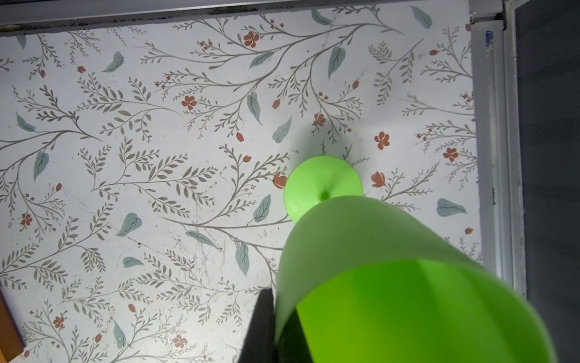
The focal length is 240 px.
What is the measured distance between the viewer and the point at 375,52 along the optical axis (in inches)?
9.83

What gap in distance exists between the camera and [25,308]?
264mm

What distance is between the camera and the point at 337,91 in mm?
252

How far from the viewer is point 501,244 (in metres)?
0.27

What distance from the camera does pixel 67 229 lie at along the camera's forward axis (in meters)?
0.26

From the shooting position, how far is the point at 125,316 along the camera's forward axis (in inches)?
10.53

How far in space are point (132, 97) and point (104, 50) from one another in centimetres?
5.6

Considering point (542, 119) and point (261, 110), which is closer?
point (261, 110)

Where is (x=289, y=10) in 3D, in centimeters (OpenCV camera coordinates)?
(-0.1, -16.9, 24.5)

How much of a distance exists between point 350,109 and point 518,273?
25.3 centimetres

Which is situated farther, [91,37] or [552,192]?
[552,192]

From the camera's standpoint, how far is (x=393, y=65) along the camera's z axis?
25.1cm

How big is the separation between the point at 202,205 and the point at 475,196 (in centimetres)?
29.1

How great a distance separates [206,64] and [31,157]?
219 millimetres

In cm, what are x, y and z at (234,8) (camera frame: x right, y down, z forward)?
(-6.2, -17.7, 25.0)

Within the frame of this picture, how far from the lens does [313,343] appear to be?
0.12 m

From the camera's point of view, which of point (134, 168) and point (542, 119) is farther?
point (542, 119)

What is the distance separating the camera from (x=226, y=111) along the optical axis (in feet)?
0.83

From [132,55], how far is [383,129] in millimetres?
281

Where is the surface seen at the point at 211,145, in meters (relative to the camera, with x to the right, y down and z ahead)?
(-0.086, -0.037, 0.254)

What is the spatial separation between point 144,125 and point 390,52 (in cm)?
27.3
